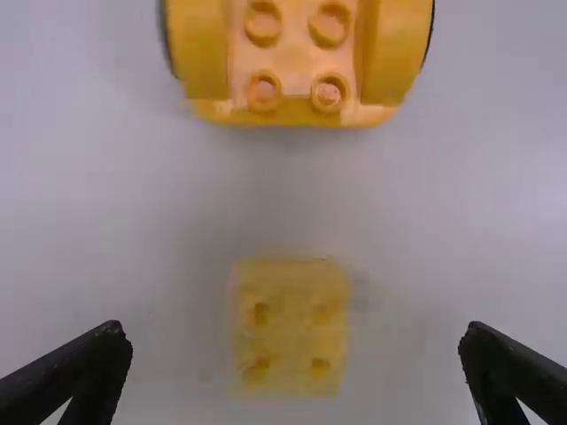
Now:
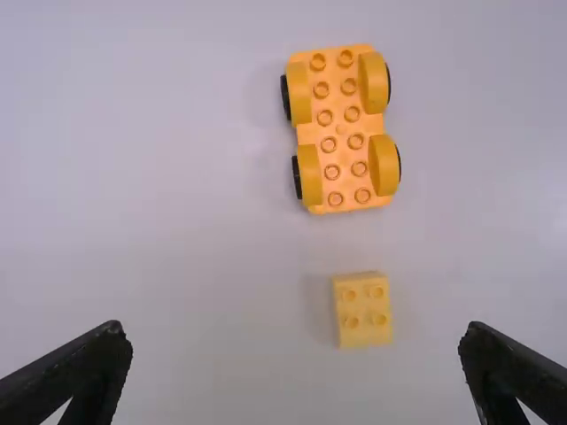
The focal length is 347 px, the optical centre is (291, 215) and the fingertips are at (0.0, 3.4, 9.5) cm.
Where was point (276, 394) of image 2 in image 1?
out of view
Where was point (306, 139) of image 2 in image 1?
out of view
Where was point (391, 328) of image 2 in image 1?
[340, 373]
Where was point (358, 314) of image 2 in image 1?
[277, 348]
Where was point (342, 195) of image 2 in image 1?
[280, 84]
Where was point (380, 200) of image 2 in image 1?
[367, 114]
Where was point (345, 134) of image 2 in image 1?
out of view
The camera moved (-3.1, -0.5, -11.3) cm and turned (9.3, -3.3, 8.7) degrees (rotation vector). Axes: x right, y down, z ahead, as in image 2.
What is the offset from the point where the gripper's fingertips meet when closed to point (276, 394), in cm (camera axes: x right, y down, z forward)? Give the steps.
Same point in image 1: out of view, so can't triangulate
Depth by eye ≈ 22.6 cm
Right of the camera = (x - centre x) · depth / focal length = (276 - 291) · 22.6 / 347 = -1.0 cm
Down from the camera = (y - centre y) · depth / focal length = (394 - 215) · 22.6 / 347 = 11.7 cm
From the fingertips = (right, down, depth) - fingertips = (-1.0, 11.7, 22.6) - (0.0, 3.4, 9.5) = (-1.0, 8.3, 13.1) cm
Between the fingers? no
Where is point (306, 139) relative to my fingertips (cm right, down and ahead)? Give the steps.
Same point in image 1: out of view, so can't triangulate
Depth by eye ≈ 19.9 cm
Right of the camera = (x - centre x) · depth / focal length = (306 - 291) · 19.9 / 347 = 0.9 cm
Down from the camera = (y - centre y) · depth / focal length = (139 - 215) · 19.9 / 347 = -4.4 cm
From the fingertips = (right, down, depth) - fingertips = (0.9, -4.4, 19.9) - (0.0, 3.4, 9.5) = (0.9, -7.8, 10.4) cm
Between the fingers? no
